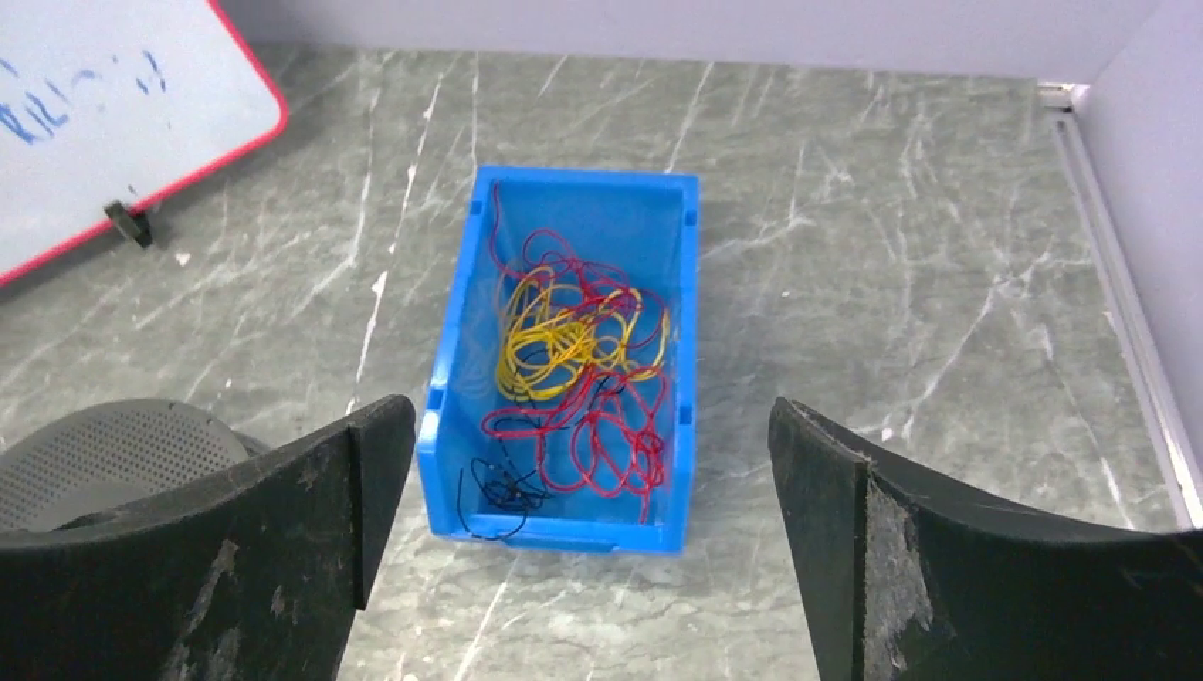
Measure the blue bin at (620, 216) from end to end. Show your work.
Actual size ≈ 24.6 cm
Opposite edges: (551, 549), (569, 171)
Size in the image = √((569 − 551)² + (549 − 171)²) = 378 px
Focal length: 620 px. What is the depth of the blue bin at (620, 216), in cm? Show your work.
Distance from the camera = focal length × actual size / size in the image = 620 × 24.6 / 378 = 40.3 cm
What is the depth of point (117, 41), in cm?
47.2
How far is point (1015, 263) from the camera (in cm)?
51.8
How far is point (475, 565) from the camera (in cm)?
41.4
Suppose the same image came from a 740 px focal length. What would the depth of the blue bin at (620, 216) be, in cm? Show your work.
Distance from the camera = focal length × actual size / size in the image = 740 × 24.6 / 378 = 48.2 cm
